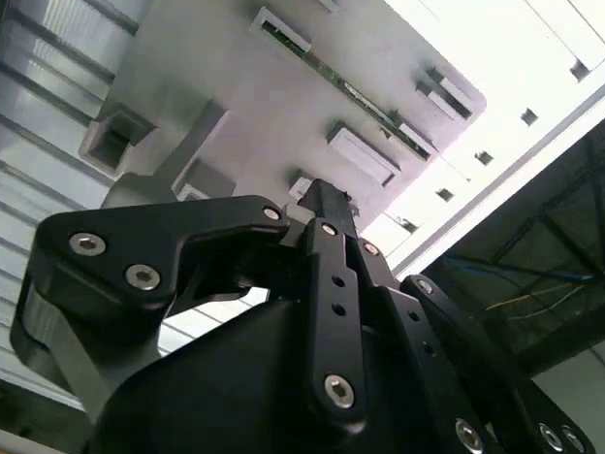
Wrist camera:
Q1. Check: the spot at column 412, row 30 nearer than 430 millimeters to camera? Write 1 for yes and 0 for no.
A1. 1

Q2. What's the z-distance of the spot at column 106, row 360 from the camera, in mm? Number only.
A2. 68

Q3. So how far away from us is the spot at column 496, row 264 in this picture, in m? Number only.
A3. 1.275

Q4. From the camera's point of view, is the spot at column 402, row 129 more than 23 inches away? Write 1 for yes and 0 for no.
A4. 0

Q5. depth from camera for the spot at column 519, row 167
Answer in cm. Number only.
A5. 29.7

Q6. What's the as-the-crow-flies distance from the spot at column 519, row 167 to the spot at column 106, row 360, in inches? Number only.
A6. 12.4

